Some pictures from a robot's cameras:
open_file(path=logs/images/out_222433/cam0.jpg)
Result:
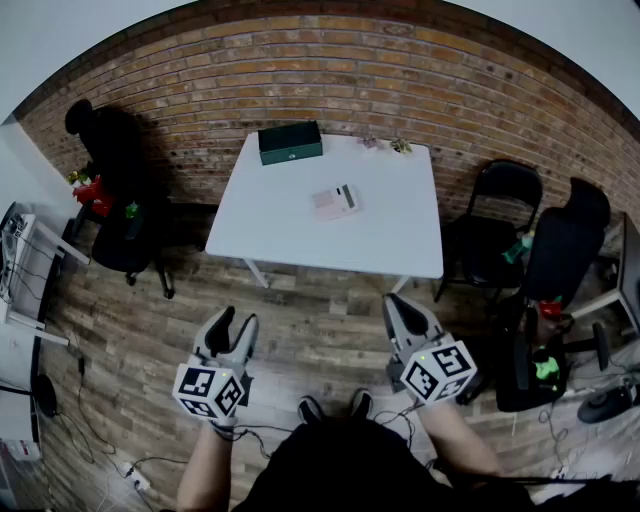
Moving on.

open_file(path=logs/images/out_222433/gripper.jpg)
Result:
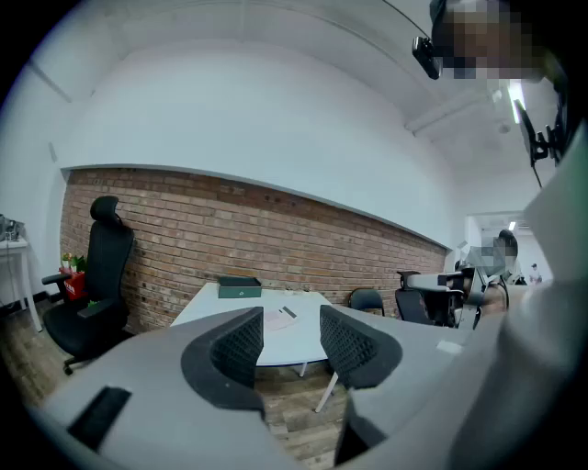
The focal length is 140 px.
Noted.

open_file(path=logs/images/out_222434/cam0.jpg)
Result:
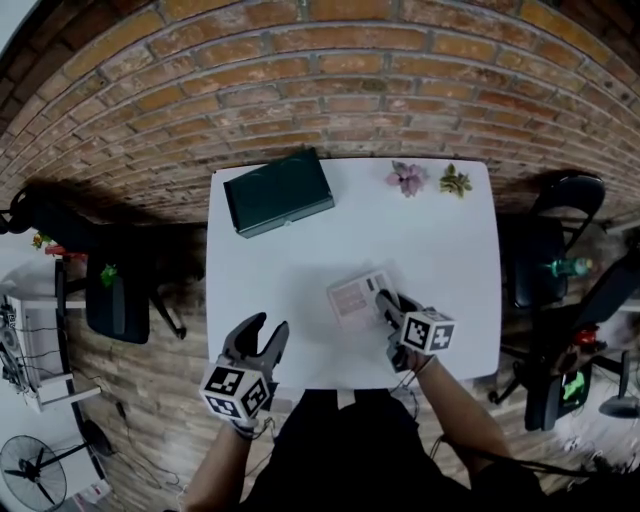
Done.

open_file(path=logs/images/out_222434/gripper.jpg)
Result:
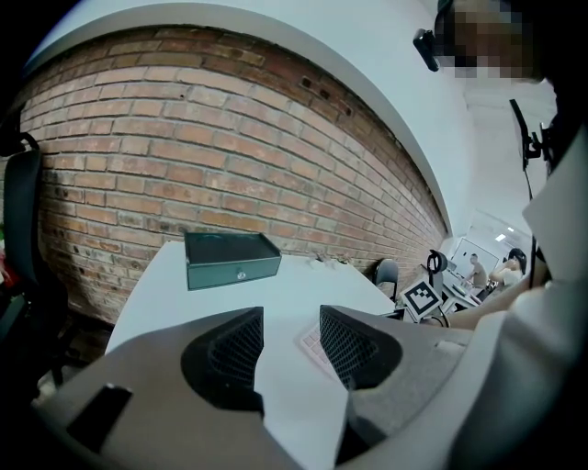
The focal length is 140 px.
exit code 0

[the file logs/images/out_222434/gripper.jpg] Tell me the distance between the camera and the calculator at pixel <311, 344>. About 9.3 inches.
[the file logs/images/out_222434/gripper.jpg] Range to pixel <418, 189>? Approximately 32.4 inches.
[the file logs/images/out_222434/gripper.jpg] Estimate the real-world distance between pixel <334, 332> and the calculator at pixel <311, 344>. I get 8.7 inches.
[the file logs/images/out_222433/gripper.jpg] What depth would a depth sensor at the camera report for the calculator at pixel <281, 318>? 22.8 inches from the camera.
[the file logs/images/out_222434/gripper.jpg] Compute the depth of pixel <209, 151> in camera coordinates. Maybe 13.4 inches.
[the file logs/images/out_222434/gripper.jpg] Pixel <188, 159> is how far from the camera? 12.8 inches.
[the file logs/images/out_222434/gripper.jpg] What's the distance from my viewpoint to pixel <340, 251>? Roughly 28.7 inches from the viewpoint.
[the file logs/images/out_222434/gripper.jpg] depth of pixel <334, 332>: It's about 3.1 inches away.
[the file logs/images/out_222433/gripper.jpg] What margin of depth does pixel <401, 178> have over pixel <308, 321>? 21.4 inches, approximately.
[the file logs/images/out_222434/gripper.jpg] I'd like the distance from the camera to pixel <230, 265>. 12.0 inches or so.
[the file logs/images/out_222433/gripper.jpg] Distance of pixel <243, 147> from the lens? Its depth is about 30.4 inches.
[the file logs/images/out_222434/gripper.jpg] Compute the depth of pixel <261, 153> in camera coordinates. Approximately 15.8 inches.
